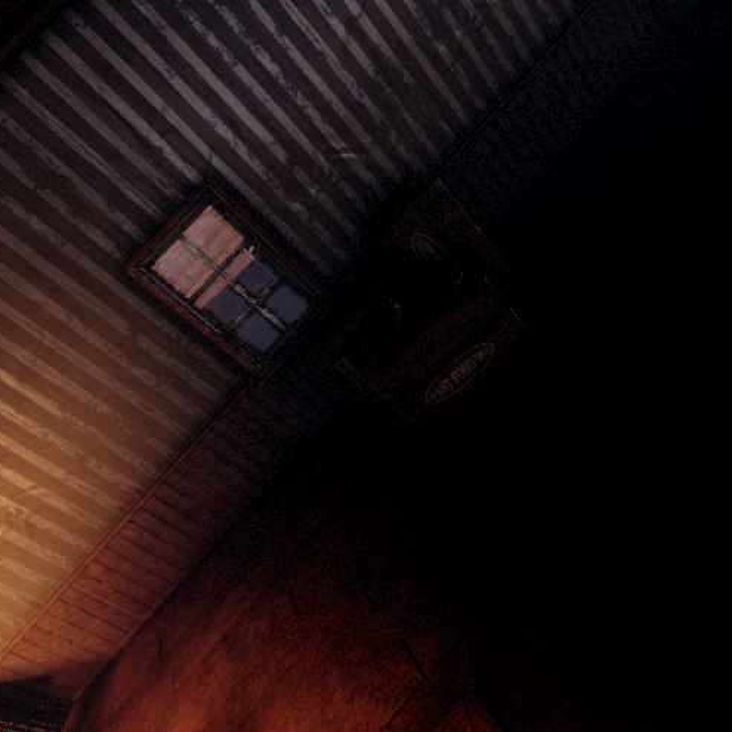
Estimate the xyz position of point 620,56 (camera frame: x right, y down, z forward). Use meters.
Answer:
(2.63, -3.23, 4.90)

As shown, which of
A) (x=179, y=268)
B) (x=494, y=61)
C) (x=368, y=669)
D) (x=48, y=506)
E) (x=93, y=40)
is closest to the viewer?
(x=368, y=669)

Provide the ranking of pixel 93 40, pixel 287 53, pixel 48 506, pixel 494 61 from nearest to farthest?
pixel 93 40 → pixel 287 53 → pixel 48 506 → pixel 494 61

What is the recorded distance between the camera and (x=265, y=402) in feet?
14.7

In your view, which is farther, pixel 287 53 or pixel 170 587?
pixel 170 587

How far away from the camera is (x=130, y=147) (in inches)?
141

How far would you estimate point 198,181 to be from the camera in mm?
3816

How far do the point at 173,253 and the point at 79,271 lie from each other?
11.0 m

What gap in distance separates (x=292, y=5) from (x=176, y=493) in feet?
14.3

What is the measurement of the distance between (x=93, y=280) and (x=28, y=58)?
1.63 meters

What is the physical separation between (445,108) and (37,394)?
4.42 m

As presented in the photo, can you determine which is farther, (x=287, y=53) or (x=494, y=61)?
(x=494, y=61)

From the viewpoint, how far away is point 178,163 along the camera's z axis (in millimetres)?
3727

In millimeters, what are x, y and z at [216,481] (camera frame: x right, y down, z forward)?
(-1438, 1088, 4513)

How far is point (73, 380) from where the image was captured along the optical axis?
12.7 feet

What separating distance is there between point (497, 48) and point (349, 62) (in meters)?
1.52

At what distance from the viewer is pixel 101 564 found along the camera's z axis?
432cm

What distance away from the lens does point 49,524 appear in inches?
162

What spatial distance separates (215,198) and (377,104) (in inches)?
67.2

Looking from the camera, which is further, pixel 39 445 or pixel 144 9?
pixel 39 445

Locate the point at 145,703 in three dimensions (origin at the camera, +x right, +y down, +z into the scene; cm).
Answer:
(-174, 263, 377)

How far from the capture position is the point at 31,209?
345 cm

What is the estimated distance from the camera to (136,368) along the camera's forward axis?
4.03 meters
